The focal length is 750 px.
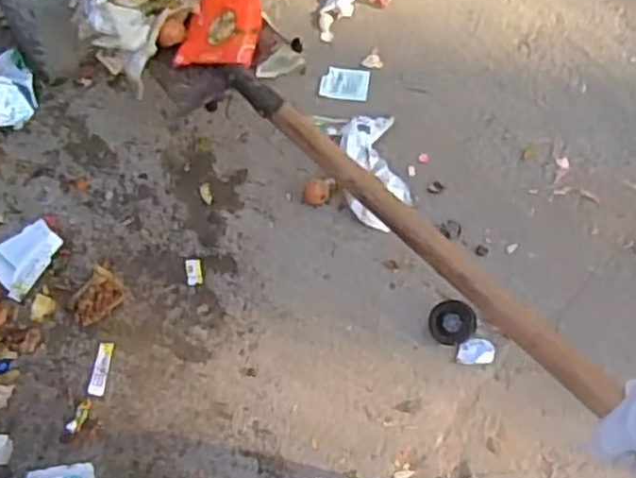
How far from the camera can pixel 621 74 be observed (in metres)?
1.51

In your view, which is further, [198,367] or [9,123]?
[9,123]

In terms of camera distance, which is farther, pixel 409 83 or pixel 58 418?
pixel 409 83

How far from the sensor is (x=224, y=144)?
1.37 metres

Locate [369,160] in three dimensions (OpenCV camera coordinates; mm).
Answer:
(86, -134, 1342)

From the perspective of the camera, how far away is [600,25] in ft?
5.08

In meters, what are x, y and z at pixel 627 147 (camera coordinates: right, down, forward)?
(0.548, -0.158, 1.435)

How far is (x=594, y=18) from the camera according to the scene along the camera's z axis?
1555 mm

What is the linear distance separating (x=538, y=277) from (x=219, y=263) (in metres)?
0.54

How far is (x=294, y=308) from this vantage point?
1.26 m

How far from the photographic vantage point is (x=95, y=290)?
1222mm

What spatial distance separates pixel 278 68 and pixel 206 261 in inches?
16.12

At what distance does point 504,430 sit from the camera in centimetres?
118.7

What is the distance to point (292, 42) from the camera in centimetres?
148.2

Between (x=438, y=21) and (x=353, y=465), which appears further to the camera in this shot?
(x=438, y=21)

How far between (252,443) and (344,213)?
434 mm

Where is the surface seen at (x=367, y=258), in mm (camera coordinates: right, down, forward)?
(82, 36, 1306)

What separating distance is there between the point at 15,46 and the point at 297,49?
1.750ft

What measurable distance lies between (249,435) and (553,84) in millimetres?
870

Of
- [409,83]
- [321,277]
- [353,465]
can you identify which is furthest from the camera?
[409,83]

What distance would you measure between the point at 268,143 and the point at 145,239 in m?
0.28

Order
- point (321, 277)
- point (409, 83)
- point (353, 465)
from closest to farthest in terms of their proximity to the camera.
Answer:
point (353, 465)
point (321, 277)
point (409, 83)

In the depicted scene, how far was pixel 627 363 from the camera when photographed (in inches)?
48.01
